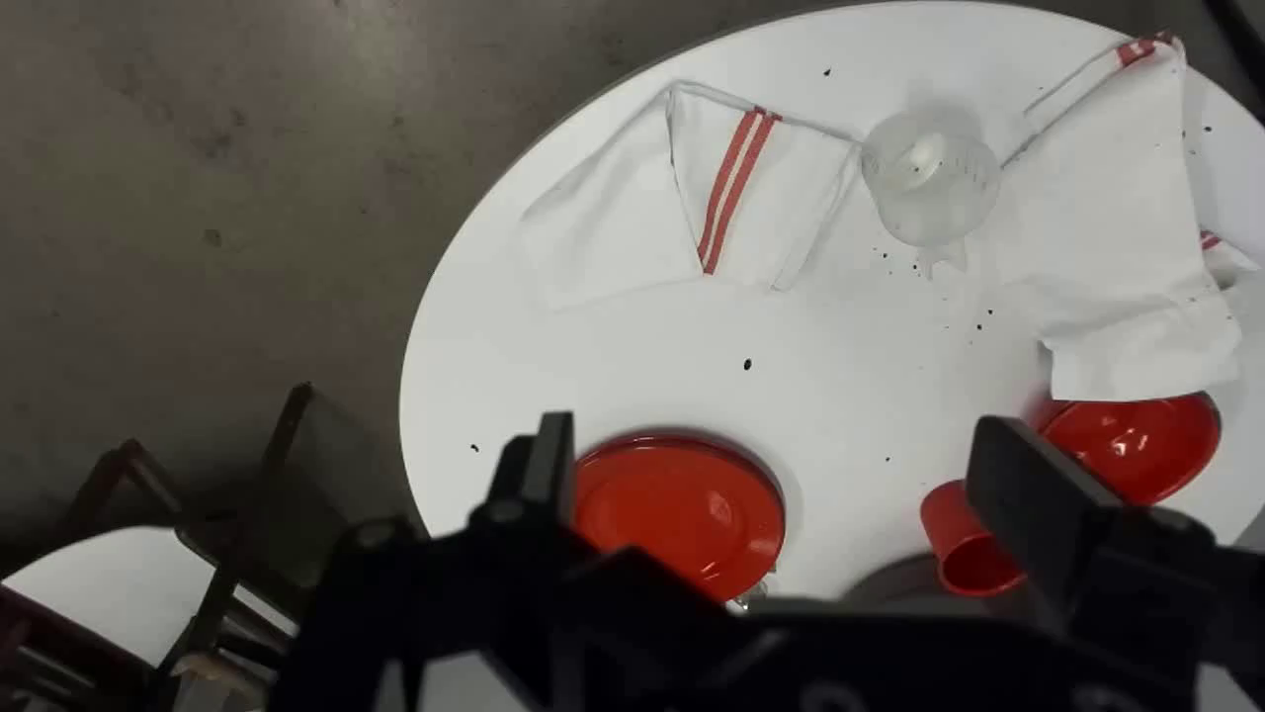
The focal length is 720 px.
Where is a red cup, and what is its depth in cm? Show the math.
Pixel: (976, 570)
Endpoints: (928, 493), (992, 594)
Span in the image = sqrt((992 - 928)^2 + (594 - 493)^2) = 120 px
True span: about 11.5 cm
Depth = focal length * true span / span in the image = 720 * 11.5 / 120 = 69.0 cm
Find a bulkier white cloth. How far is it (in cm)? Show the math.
Pixel: (700, 199)
Endpoints: (534, 203), (853, 176)
Span in the image = sqrt((853 - 534)^2 + (203 - 176)^2) = 320 px
True span: about 26.2 cm
Depth = focal length * true span / span in the image = 720 * 26.2 / 320 = 59.0 cm
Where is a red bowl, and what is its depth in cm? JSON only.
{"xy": [1143, 441], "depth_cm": 67.0}
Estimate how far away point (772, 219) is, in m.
0.595
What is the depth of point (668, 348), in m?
0.682
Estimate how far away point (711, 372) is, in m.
0.694
